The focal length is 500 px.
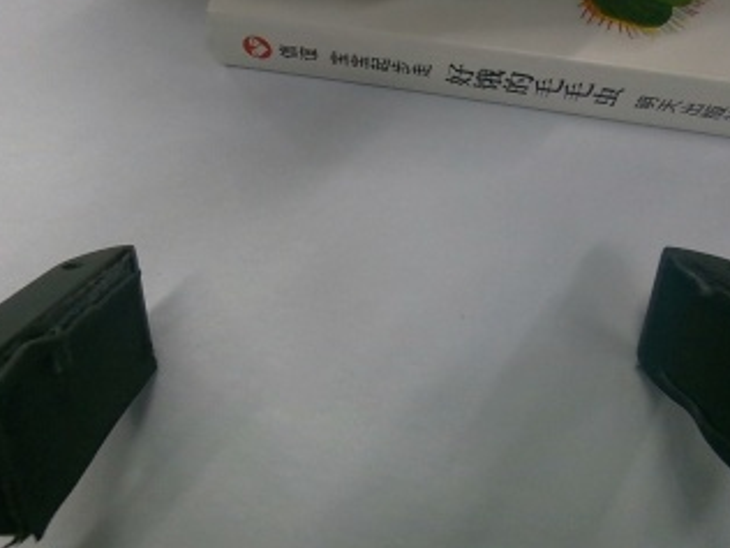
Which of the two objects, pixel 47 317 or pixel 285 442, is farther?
pixel 285 442

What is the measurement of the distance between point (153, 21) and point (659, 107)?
0.127 metres

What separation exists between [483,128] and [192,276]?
2.93 inches

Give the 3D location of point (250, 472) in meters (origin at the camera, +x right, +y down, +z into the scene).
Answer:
(-0.020, 0.035, 0.088)

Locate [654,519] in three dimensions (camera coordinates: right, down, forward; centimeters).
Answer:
(5.1, 4.3, 8.7)

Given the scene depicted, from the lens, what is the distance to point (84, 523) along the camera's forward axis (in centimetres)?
8.4

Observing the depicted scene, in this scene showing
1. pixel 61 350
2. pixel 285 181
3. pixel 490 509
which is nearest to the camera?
pixel 61 350

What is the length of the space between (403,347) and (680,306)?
4.7cm

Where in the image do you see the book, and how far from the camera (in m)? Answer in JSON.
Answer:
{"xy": [518, 65], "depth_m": 0.114}

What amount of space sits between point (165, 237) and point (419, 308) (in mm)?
55

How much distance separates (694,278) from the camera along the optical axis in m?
0.068

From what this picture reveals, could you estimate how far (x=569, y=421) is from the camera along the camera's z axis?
0.305ft

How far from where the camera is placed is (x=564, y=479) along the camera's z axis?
3.50 inches

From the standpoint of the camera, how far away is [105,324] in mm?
72

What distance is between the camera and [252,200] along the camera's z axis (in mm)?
110

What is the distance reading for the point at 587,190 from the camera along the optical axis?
11.3 cm

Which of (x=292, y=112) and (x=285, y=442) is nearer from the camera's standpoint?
(x=285, y=442)

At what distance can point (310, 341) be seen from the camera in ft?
0.321
